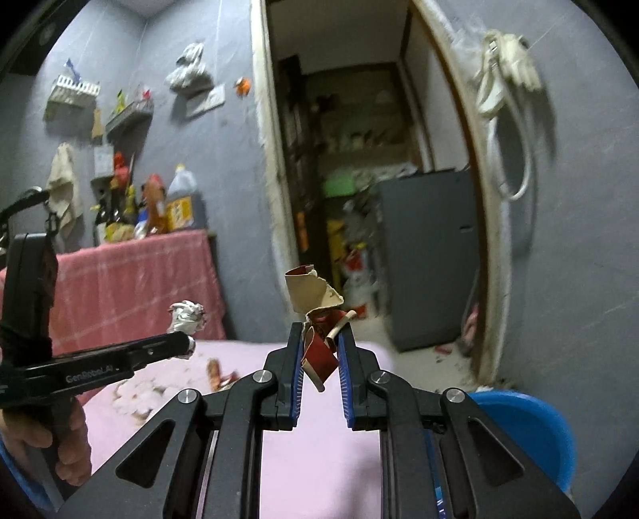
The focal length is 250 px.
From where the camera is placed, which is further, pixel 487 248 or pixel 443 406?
pixel 487 248

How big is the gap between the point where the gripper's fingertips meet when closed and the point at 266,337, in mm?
759

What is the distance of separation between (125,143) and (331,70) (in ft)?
5.991

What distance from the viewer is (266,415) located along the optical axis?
0.213 ft

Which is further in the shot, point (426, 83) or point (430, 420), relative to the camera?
point (426, 83)

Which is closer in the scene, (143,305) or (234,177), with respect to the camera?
(143,305)

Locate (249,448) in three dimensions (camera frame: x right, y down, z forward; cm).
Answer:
(-1.7, 4.5, 4.7)

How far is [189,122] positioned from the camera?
2.378ft

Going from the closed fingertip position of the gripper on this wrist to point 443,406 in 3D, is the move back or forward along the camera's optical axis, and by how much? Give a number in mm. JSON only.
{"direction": "back", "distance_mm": 68}

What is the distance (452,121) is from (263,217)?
1171 mm

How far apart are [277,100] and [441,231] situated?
0.888 metres

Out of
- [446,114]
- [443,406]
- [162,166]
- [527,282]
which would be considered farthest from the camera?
[446,114]

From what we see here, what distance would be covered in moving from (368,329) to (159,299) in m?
1.275

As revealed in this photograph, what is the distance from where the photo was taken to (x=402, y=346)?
1.162 m

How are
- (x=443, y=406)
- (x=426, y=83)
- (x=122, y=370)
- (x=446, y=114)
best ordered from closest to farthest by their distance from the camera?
1. (x=443, y=406)
2. (x=122, y=370)
3. (x=446, y=114)
4. (x=426, y=83)

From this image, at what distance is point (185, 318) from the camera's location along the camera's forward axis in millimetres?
183

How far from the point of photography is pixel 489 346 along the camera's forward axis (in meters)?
0.720

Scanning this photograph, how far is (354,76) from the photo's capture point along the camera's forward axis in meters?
1.691

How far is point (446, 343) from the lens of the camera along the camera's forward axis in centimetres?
112.7

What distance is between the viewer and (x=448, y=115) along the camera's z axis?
1073mm

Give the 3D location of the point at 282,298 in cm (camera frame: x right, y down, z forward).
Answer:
(-11.5, 10.6, 80.0)

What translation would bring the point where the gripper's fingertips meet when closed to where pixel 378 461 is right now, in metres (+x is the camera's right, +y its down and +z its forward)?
(0.052, 0.135, 0.030)

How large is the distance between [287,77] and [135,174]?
127.1 cm

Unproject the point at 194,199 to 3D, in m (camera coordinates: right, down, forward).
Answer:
(-0.405, -0.220, 0.719)

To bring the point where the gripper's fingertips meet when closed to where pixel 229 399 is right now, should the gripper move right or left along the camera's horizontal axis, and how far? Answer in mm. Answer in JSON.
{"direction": "left", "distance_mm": 28}

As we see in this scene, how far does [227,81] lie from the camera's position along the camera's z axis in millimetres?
672

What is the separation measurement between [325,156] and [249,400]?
6.718 feet
